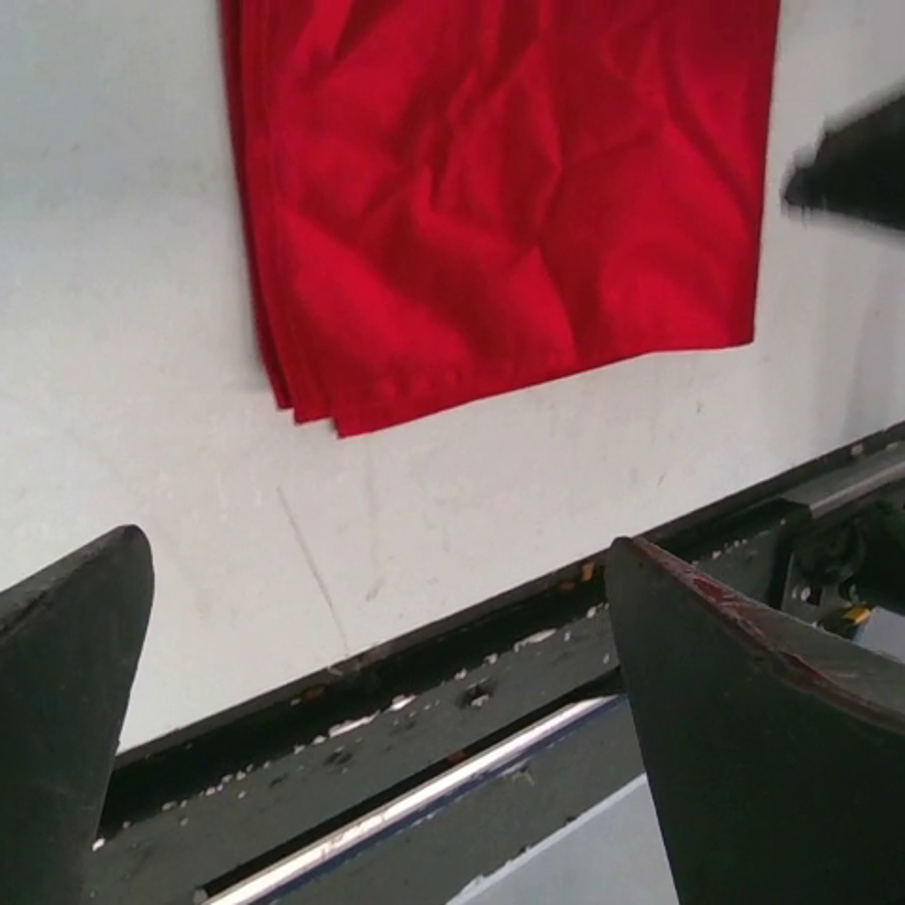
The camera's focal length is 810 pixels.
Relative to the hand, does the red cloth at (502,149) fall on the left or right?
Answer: right
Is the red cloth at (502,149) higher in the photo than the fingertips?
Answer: yes
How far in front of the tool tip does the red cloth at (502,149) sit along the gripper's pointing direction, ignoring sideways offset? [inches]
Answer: 6.8 in
